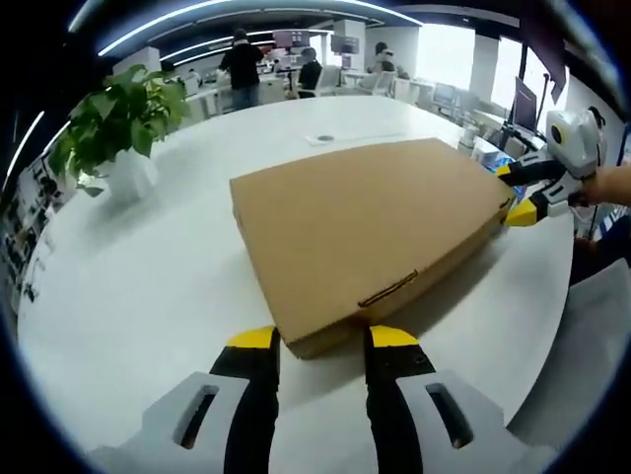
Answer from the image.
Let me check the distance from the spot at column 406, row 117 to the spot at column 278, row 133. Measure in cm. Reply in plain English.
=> distance from the spot at column 406, row 117 to the spot at column 278, row 133 is roughly 51cm
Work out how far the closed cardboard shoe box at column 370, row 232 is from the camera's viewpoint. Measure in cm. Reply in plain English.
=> The picture puts the closed cardboard shoe box at column 370, row 232 at a depth of 13cm.
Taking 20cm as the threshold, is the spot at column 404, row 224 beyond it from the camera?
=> no
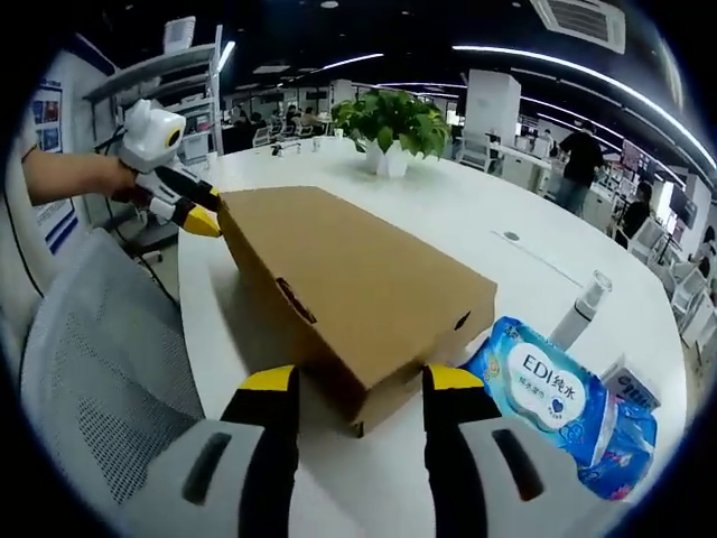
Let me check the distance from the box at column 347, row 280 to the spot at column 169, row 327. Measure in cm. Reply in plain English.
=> distance from the box at column 347, row 280 to the spot at column 169, row 327 is roughly 27cm
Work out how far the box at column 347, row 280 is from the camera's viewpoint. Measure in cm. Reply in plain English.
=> The picture puts the box at column 347, row 280 at a depth of 13cm.
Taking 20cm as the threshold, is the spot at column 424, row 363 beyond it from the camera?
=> no
